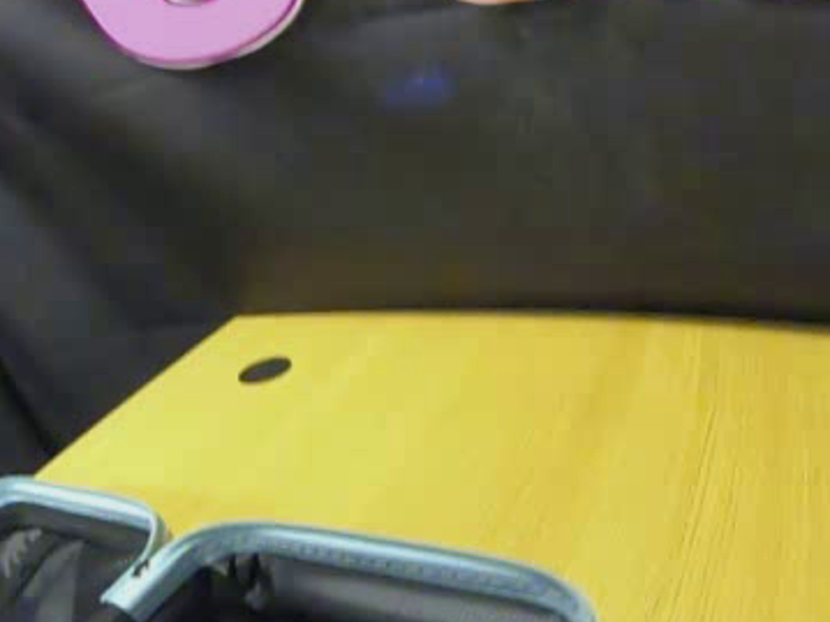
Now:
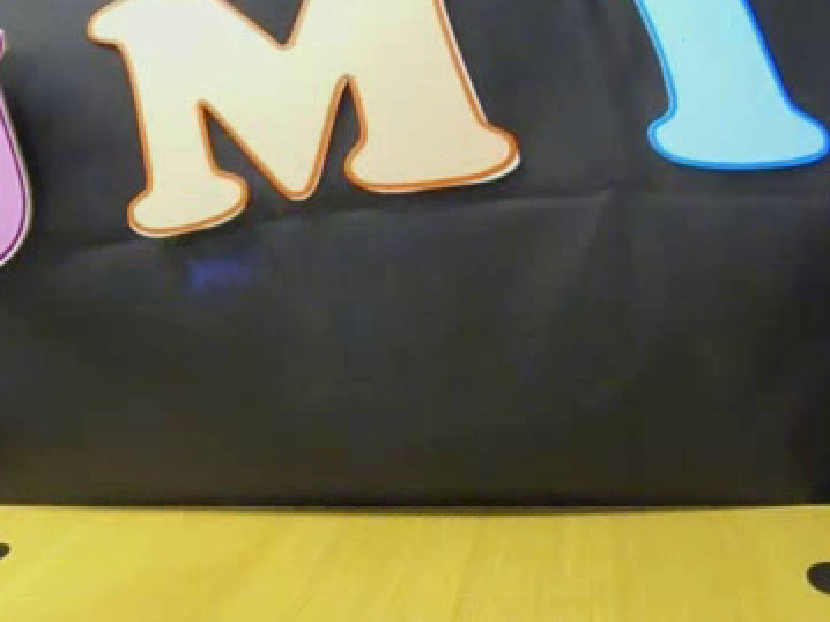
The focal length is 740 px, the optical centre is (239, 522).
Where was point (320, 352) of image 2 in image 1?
[688, 151]
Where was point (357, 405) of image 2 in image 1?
[730, 215]
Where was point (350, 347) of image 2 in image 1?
[721, 149]
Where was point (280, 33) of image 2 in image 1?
out of view
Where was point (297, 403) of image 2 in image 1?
[663, 208]
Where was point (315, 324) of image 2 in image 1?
[682, 119]
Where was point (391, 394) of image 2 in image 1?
[767, 205]
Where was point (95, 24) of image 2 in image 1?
out of view
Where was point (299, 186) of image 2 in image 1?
out of view
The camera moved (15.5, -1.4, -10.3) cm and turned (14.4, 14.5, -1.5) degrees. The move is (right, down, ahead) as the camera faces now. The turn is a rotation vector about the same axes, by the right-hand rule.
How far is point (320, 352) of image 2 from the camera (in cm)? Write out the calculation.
In image 1: (688, 151)
Lens distortion: too large to triangulate
Depth by eye ≈ 67.7 cm
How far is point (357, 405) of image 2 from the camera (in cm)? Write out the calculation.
In image 1: (730, 215)
Lens distortion: too large to triangulate
Depth by eye ≈ 69.2 cm
